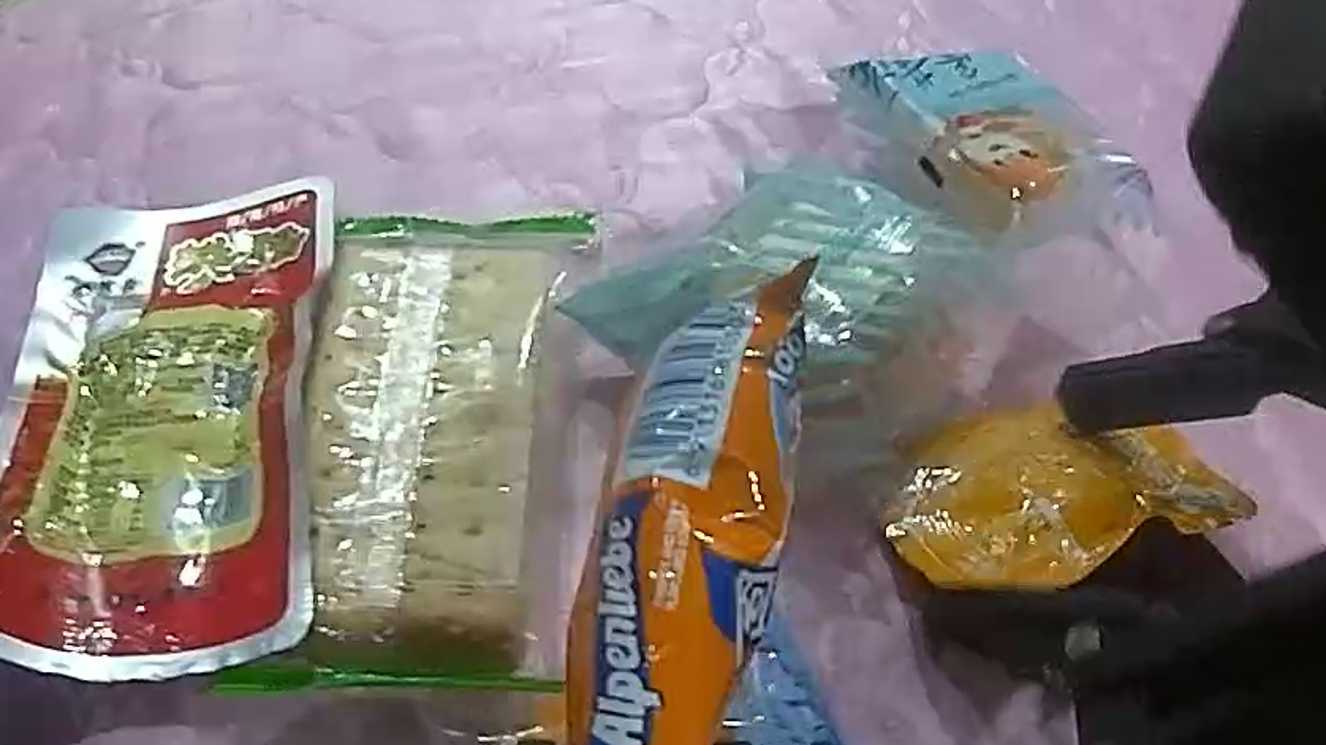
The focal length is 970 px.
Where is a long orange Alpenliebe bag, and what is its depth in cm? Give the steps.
Position in the image: (678, 584)
Opposite edges: (566, 657), (728, 694)
Span in the image = √((728 - 566)² + (694 - 657)²) = 166 px
Real span ≈ 2.0 cm
Depth = focal length · real span / span in the image = 970 · 2.0 / 166 = 11.7 cm
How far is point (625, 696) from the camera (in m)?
0.11
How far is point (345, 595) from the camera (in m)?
0.18
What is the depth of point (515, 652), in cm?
18.2
